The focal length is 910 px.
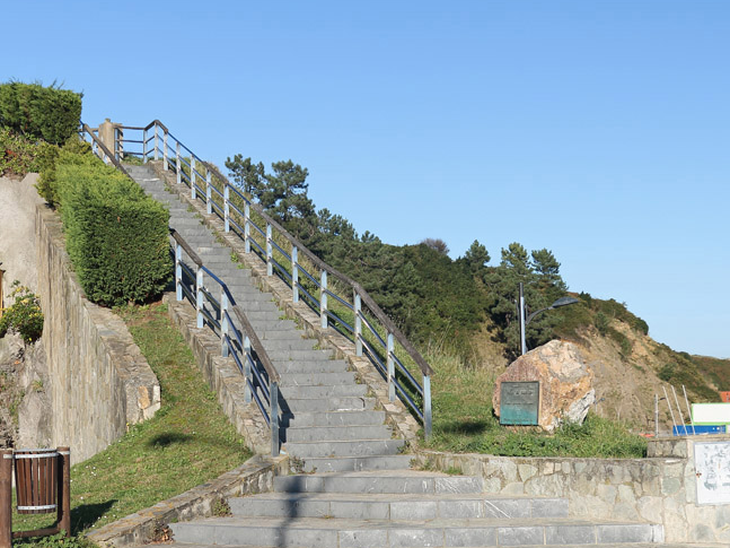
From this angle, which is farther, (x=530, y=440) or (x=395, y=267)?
(x=395, y=267)

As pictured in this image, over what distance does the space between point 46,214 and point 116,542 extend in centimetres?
1347

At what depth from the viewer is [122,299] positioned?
17.1 meters

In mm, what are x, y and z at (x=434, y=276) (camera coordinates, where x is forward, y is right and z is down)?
(62946, 4803, 179)

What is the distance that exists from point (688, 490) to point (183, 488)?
5755mm

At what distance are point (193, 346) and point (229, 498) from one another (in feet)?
18.1

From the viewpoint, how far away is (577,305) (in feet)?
222

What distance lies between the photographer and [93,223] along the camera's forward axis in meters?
16.7

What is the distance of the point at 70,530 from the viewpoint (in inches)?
369

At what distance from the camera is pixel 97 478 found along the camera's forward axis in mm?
11853

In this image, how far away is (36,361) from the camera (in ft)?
68.4

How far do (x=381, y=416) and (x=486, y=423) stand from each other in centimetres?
167

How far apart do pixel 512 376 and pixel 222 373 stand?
438cm

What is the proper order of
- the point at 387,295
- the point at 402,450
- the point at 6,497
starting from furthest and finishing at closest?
the point at 387,295
the point at 402,450
the point at 6,497

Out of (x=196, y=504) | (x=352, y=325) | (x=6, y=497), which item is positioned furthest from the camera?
(x=352, y=325)

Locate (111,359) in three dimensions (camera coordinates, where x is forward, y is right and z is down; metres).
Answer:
(14.82, -4.18, 1.41)

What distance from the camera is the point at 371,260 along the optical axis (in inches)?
2136

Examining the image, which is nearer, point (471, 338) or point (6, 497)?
point (6, 497)

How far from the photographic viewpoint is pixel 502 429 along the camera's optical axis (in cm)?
1288

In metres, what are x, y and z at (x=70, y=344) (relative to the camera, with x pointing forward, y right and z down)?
(17.60, -5.77, 1.37)

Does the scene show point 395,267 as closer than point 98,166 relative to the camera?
No

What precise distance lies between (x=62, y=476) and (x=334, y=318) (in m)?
7.69

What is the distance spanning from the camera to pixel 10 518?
8488 mm
